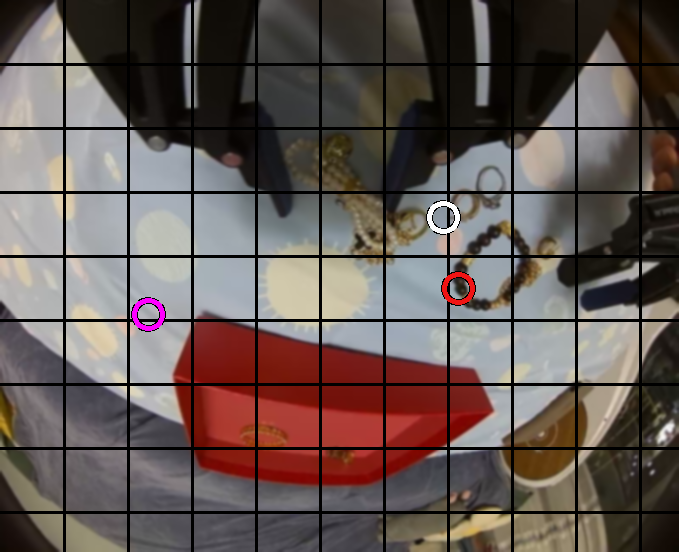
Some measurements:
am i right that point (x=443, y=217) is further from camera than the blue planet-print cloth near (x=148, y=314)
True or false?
false

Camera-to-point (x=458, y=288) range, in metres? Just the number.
0.156

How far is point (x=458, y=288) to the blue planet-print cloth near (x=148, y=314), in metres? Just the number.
0.218

